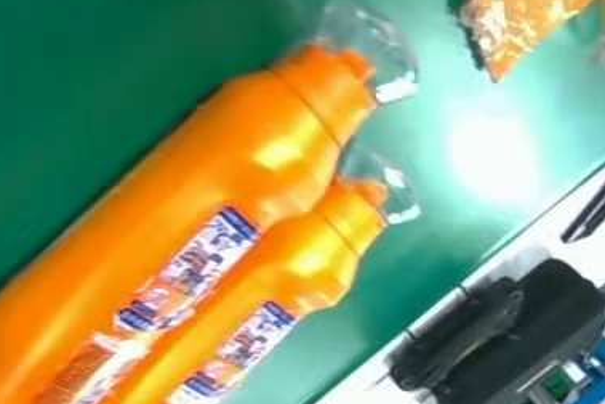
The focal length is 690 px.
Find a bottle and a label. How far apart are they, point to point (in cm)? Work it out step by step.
Bottle: at (44, 345), depth ≈ 34.6 cm
Label: at (208, 255), depth ≈ 35.3 cm
Gap across the image ≈ 9.4 cm
Depth gap = 35.3 - 34.6 = 0.7 cm
Distance = √(gap across the image² + depth gap²) = √(9.4² + 0.7²) = 9.4 cm
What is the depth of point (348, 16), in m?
0.357
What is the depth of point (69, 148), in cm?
34.1
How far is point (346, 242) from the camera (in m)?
0.449
